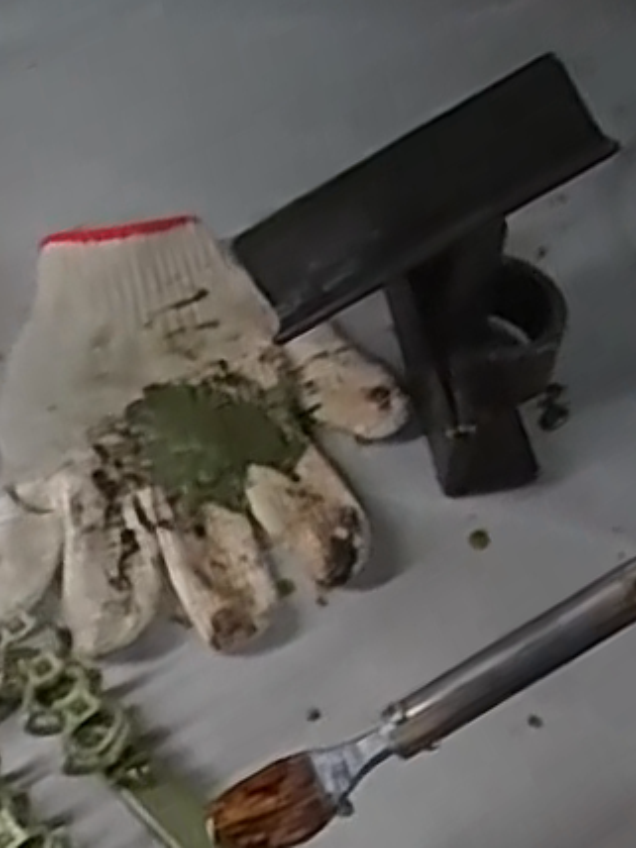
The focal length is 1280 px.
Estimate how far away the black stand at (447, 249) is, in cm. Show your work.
Edge pixels: (277, 340), (615, 141)
Physical span ~ 14.5 cm
Span in the image = sqrt((615 - 277)**2 + (340 - 141)**2) = 392 px
Distance from the camera = focal length * physical span / span in the image = 1280 * 14.5 / 392 = 47.3 cm
